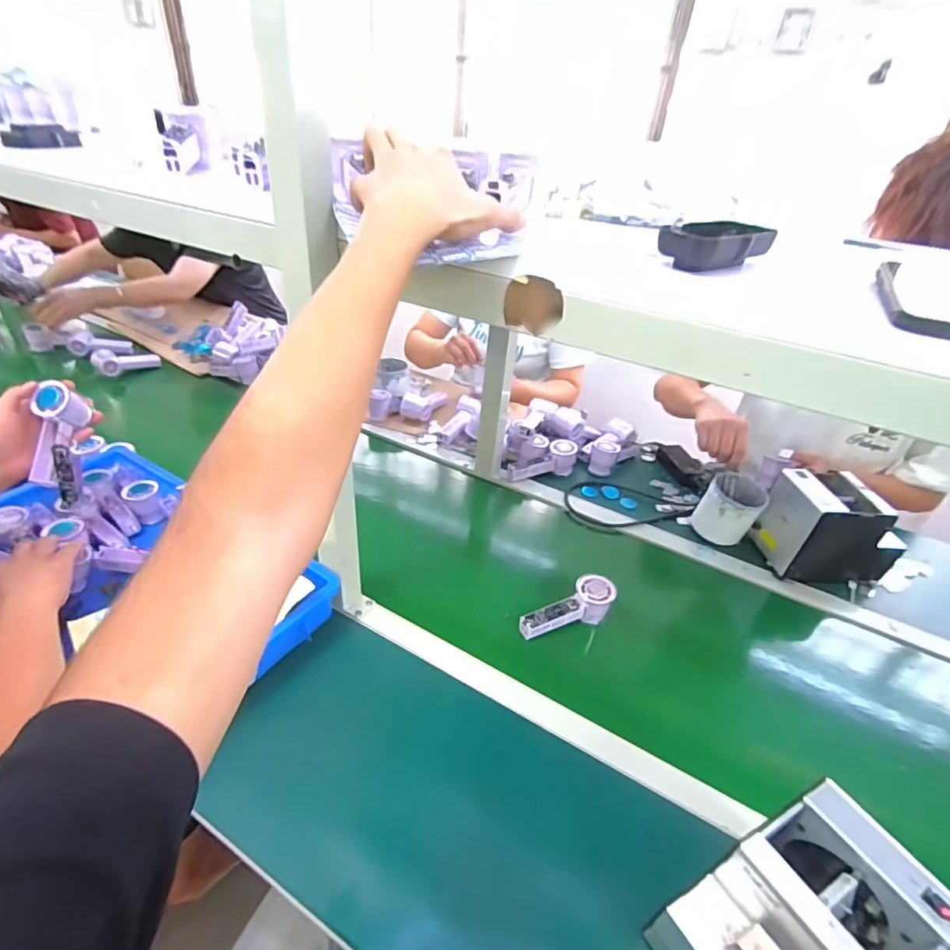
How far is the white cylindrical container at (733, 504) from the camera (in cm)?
96.7
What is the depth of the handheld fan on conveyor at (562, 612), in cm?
78.9
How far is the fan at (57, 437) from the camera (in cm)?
80.0
